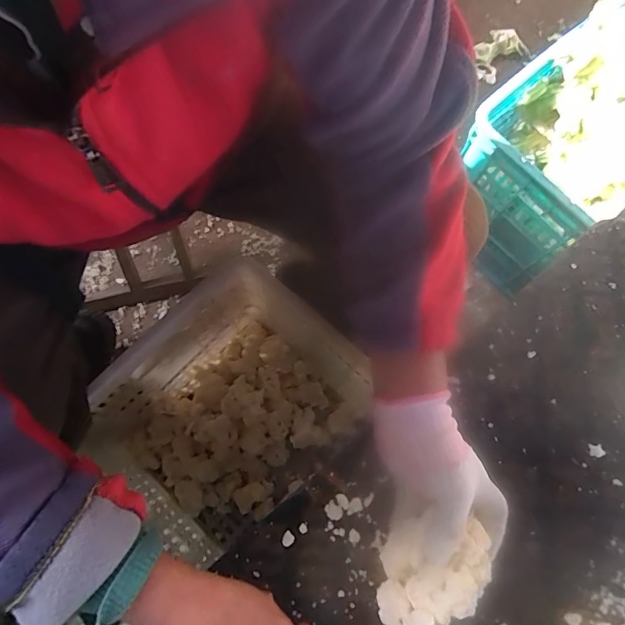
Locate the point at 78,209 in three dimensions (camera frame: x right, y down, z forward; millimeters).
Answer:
(-127, -56, 240)

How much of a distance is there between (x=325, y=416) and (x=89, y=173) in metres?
0.637

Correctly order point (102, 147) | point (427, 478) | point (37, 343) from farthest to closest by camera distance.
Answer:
point (37, 343) → point (427, 478) → point (102, 147)

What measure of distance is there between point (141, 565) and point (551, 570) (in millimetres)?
358

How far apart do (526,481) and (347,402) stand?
1.247 feet

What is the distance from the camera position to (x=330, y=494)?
42.1 centimetres

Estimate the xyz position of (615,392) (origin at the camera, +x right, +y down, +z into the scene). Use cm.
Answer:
(31.0, 8.2, 45.1)

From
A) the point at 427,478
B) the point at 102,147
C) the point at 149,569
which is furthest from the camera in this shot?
the point at 427,478

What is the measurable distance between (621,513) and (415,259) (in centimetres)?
33.0

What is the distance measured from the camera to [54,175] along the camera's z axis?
204 mm

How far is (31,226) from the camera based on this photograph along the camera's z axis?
24.5 centimetres

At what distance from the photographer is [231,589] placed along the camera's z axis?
29.1 centimetres

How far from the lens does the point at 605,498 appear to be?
1.379 feet

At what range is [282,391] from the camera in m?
0.761

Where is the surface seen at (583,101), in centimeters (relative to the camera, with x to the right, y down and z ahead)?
(43.0, -33.4, 70.2)

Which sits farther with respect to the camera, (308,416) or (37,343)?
(308,416)

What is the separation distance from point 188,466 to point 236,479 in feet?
0.285

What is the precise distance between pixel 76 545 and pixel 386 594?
23.3 centimetres

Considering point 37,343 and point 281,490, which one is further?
point 281,490

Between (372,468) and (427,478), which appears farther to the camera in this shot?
(372,468)

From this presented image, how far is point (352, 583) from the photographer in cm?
39.8

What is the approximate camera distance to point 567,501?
421 mm

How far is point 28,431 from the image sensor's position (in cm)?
29.1
